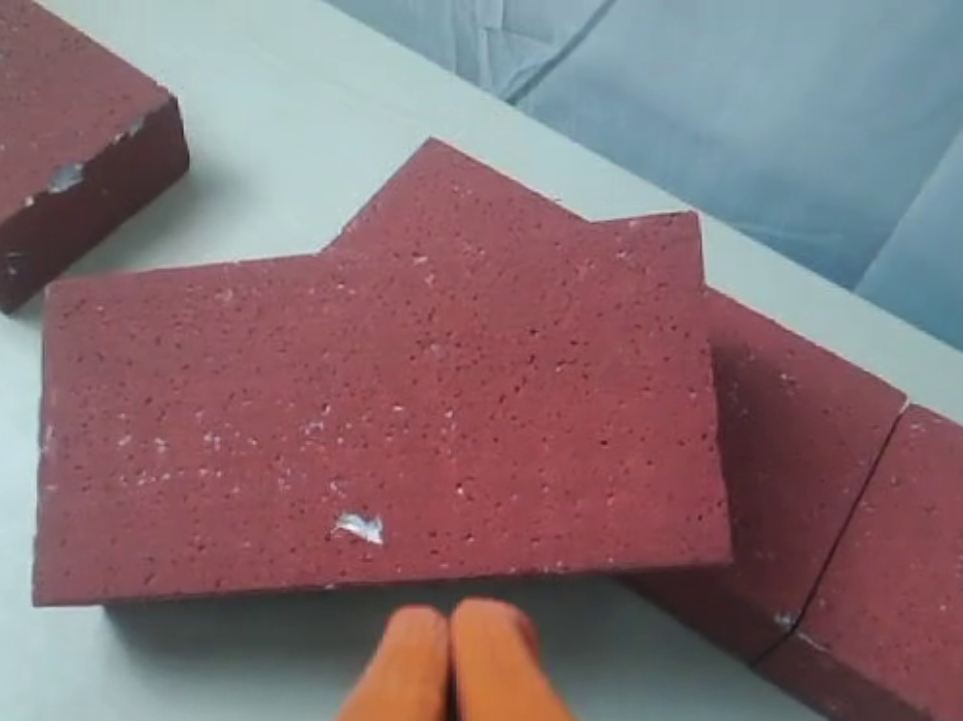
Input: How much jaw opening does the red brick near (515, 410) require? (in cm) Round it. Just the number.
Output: 11
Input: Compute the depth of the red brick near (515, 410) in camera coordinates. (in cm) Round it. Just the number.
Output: 32
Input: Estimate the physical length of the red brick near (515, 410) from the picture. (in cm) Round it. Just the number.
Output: 24
